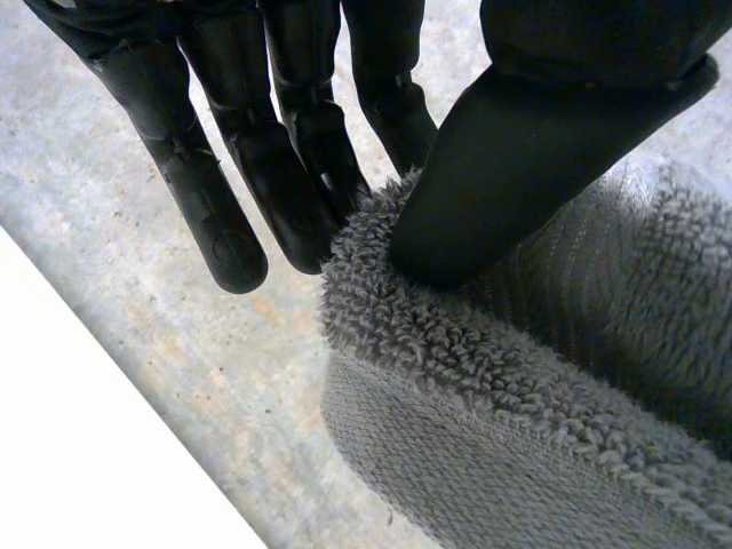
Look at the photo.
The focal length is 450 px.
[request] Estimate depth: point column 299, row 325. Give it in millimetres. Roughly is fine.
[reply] about 678 mm
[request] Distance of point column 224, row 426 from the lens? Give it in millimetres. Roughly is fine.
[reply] about 657 mm
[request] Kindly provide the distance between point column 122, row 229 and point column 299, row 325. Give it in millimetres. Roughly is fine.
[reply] about 320 mm
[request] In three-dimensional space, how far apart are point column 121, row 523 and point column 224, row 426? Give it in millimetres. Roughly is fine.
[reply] about 179 mm
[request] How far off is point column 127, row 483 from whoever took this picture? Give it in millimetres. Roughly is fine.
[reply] about 619 mm
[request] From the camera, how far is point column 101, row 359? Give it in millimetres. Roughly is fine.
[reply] about 654 mm
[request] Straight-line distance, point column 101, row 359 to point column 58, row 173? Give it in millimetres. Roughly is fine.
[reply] about 313 mm
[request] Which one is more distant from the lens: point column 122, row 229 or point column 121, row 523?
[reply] point column 122, row 229
